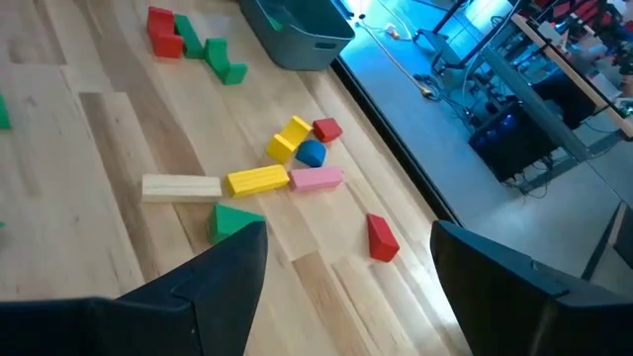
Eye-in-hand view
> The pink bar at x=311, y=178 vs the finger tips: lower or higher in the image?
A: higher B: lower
A: higher
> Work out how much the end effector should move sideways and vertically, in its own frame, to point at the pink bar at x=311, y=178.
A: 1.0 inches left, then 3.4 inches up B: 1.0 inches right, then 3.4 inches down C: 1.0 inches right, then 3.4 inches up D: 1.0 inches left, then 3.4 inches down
D: 1.0 inches left, then 3.4 inches down
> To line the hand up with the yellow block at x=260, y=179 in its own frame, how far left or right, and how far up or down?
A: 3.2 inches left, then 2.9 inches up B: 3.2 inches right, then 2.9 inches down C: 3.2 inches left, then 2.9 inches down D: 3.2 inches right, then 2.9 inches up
C: 3.2 inches left, then 2.9 inches down
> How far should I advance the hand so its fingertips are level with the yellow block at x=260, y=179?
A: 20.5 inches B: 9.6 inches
B: 9.6 inches
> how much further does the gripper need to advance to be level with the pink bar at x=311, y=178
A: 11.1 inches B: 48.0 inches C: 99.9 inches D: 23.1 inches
A: 11.1 inches
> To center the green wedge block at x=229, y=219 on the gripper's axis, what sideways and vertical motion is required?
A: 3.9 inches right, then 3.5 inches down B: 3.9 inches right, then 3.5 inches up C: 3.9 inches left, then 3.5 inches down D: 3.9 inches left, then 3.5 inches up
C: 3.9 inches left, then 3.5 inches down
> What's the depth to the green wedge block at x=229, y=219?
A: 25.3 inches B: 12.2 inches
B: 12.2 inches
